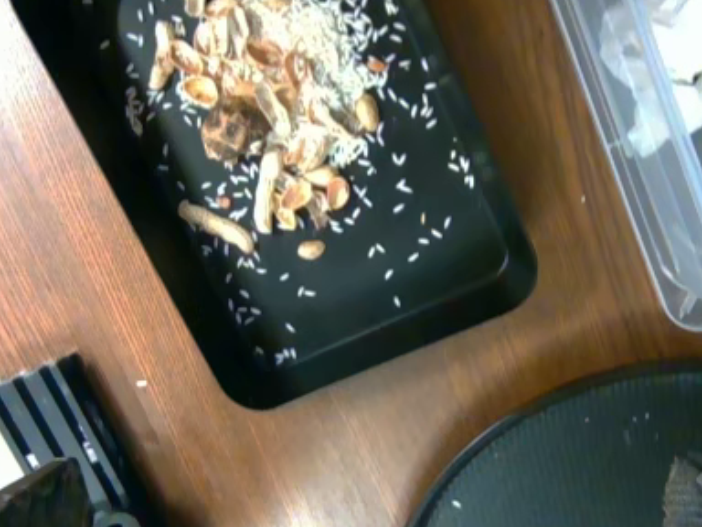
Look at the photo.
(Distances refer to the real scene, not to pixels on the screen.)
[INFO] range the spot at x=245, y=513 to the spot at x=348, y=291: 171 millimeters
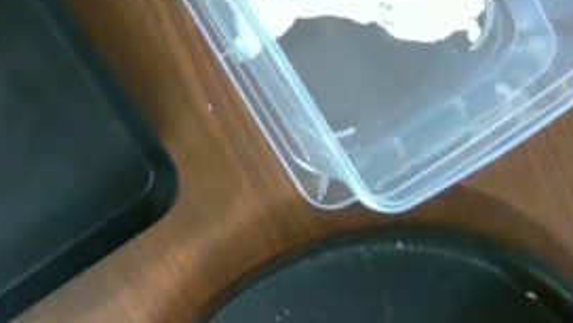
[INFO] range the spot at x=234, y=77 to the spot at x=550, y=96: 169 millimeters
